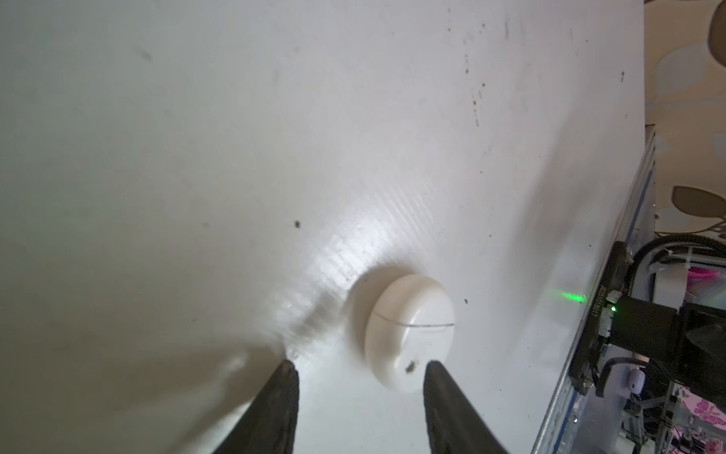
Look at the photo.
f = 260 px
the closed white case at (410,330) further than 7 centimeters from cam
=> yep
